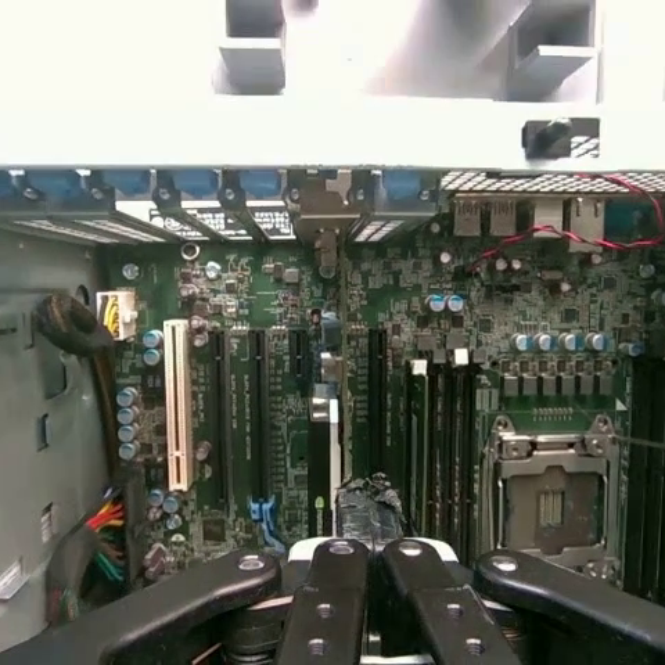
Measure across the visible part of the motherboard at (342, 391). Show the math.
Physical size ≈ 27.0 cm
Opposite edges: (119, 391), (631, 391)
Size in the image = 631 - 119 = 512 px
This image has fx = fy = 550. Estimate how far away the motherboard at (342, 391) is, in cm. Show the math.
Depth = focal length * physical size / size in the image = 550 * 27.0 / 512 = 29.0 cm
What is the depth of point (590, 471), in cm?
29.5
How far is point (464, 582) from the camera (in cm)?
9.9
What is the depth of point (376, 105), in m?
0.130
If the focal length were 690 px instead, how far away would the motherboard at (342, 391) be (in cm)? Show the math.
Depth = focal length * physical size / size in the image = 690 * 27.0 / 512 = 36.4 cm
